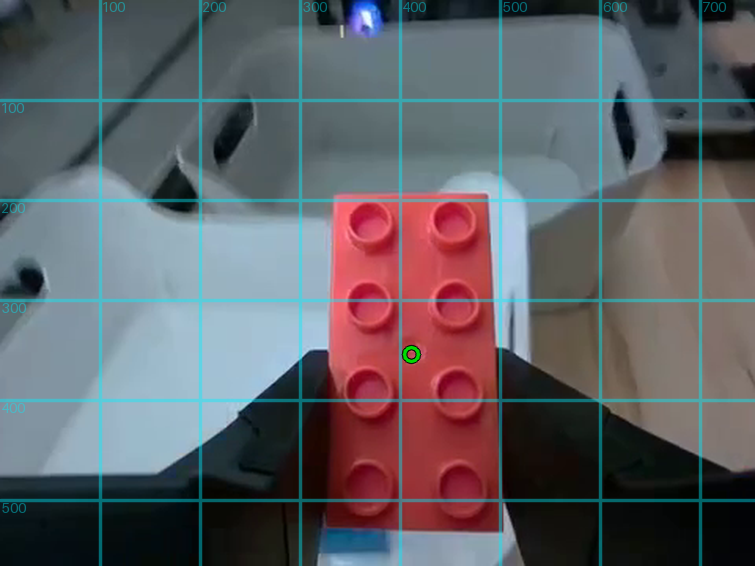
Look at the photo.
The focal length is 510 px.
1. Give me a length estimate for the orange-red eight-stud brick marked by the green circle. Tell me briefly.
It's 6.2 cm long.
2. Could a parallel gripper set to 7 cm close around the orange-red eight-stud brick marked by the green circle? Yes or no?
Yes
